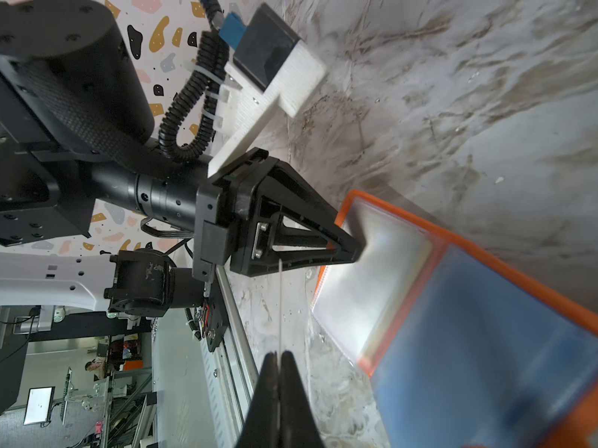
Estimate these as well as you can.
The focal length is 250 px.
Estimate the camera's range to pixel (492, 75).
Answer: approx. 142 millimeters
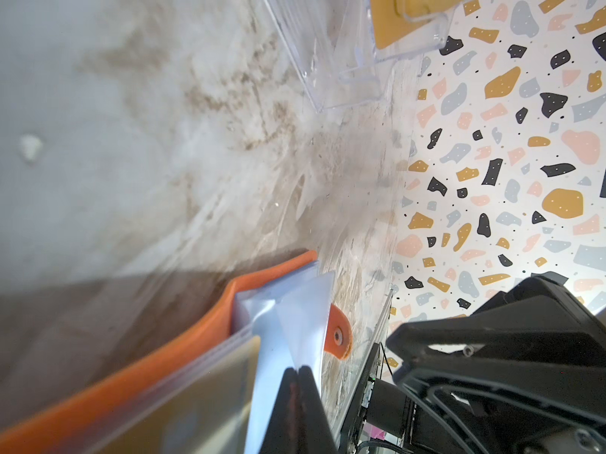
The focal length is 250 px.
Estimate the camera's range to pixel (157, 327).
Answer: approx. 65 millimeters
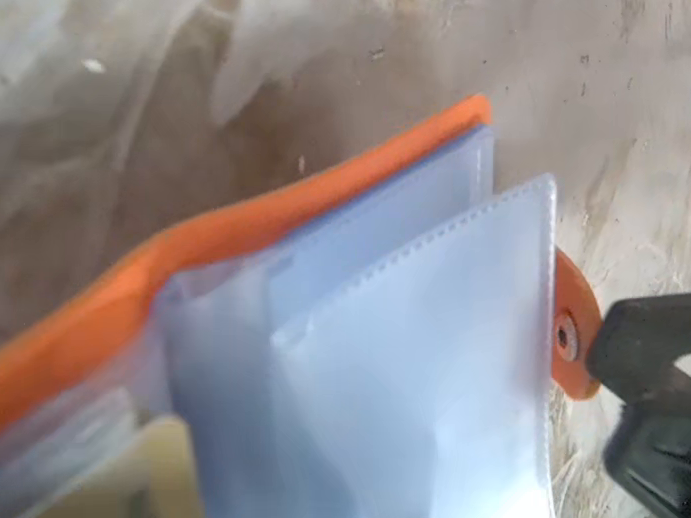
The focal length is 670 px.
Estimate the camera's range to pixel (616, 32).
Answer: approx. 234 millimeters
